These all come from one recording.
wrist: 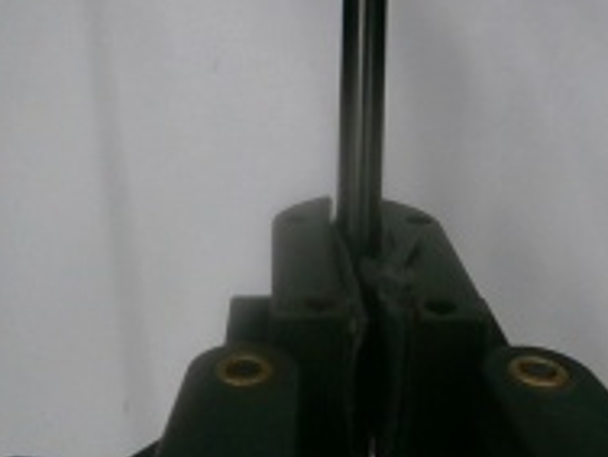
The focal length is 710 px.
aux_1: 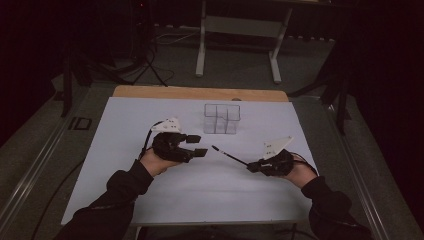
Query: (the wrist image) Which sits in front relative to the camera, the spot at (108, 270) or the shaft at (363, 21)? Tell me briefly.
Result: Going with the shaft at (363, 21).
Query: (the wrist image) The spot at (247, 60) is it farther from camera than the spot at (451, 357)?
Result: yes
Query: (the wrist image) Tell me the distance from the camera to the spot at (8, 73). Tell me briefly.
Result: The spot at (8, 73) sits about 20.7cm away.
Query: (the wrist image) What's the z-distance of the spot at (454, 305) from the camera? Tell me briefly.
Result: It's about 8.1cm away.
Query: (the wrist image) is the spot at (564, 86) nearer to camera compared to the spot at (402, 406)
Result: no
